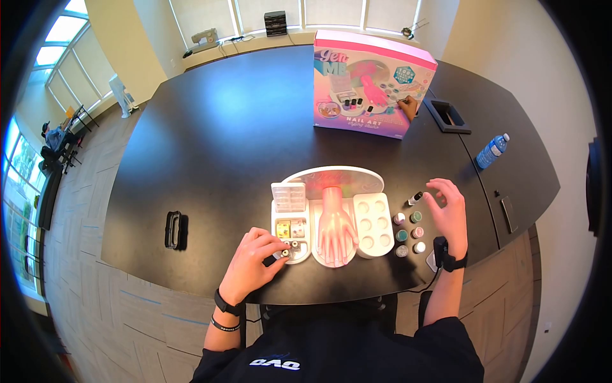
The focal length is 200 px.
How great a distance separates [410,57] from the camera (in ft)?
1.10

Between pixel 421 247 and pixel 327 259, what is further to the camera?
pixel 421 247

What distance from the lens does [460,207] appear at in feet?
0.94

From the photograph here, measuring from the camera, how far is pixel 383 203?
1.492 ft

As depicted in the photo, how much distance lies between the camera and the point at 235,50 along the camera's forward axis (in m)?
1.92

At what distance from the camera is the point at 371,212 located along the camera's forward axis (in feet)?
1.47

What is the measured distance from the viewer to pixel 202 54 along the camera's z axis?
186.9 cm

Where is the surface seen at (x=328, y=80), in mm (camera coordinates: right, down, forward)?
(67, -277, 454)

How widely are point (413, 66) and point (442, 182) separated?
0.935ft

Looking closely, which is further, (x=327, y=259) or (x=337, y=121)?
(x=337, y=121)

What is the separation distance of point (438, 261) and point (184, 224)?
67.1cm

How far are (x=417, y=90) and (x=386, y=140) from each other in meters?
0.22

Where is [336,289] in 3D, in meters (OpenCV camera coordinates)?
(0.080, 0.244, 0.418)

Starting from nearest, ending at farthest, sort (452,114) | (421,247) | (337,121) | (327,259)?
(327,259), (421,247), (337,121), (452,114)

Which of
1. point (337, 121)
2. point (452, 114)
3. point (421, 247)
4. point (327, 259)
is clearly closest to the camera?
point (327, 259)

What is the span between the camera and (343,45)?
358 mm

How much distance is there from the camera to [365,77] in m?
0.42

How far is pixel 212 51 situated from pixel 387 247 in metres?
2.73

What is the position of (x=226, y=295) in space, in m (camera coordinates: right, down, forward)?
(-0.140, 0.199, 0.302)

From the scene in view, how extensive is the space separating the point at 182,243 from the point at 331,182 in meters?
0.44

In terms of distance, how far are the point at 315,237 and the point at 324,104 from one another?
369mm

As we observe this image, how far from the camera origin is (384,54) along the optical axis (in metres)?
0.35
